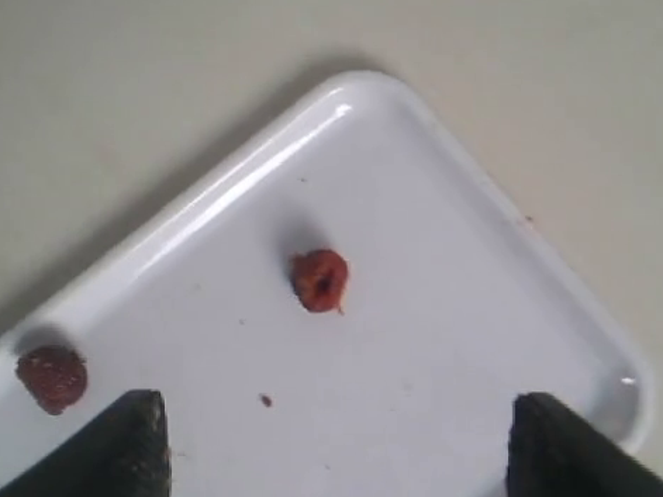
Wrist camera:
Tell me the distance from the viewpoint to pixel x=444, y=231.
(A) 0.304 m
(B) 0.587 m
A
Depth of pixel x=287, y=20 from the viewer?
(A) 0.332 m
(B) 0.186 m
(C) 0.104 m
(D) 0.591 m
A
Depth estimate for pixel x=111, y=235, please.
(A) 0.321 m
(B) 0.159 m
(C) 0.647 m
A
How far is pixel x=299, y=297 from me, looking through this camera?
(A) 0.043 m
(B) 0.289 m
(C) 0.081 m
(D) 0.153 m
B
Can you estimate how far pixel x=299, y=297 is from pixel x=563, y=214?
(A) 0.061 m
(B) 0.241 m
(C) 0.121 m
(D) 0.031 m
C
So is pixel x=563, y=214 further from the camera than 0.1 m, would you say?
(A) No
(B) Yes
B
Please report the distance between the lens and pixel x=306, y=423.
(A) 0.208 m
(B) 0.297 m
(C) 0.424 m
B
